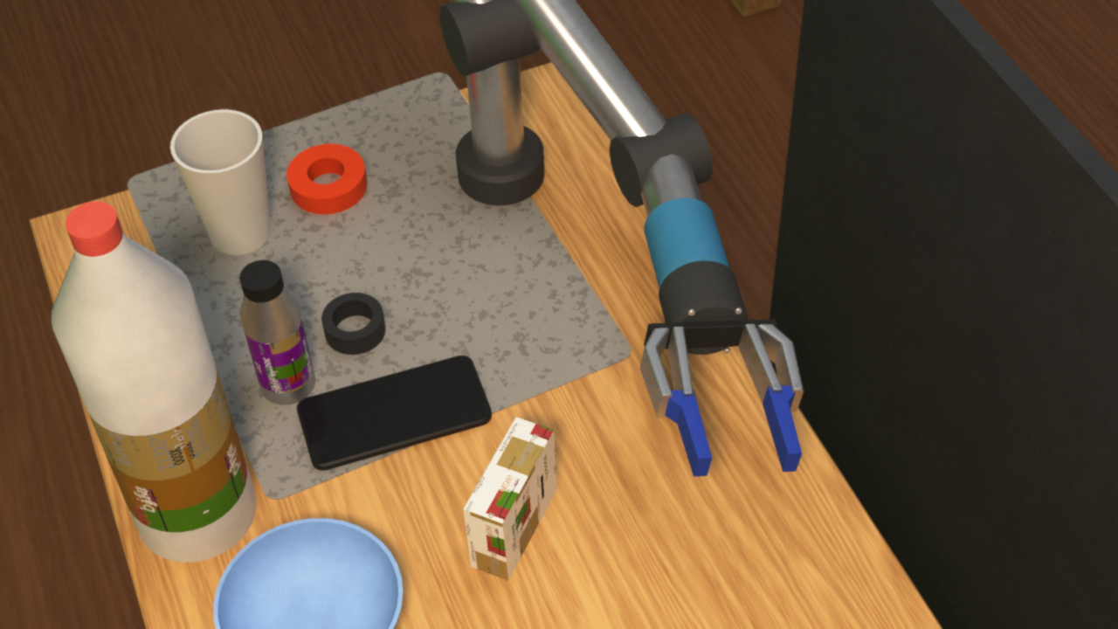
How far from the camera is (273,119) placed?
8.574 feet

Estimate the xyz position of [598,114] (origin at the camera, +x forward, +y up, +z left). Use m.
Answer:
(1.260, 0.156, -0.031)

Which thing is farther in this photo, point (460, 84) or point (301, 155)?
point (460, 84)

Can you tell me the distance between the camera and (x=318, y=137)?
1.44m

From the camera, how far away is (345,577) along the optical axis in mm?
1140

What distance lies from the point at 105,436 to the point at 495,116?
43.1 cm

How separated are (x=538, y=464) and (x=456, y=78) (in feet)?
5.33

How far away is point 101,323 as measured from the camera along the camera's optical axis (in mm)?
976

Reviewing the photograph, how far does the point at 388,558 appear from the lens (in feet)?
3.65

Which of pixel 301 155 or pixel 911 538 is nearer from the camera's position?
pixel 301 155

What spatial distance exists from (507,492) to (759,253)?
1350mm

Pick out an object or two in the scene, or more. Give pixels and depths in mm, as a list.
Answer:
- bottle (152,390): 1014 mm
- box (511,498): 1099 mm

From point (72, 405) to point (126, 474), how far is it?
48.16 inches

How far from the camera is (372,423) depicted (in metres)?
1.23

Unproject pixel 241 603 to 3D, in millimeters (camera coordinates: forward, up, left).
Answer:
(1116, -199, 219)

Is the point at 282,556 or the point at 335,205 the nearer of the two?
the point at 282,556

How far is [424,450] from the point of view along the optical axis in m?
1.22

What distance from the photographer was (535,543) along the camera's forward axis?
1164mm
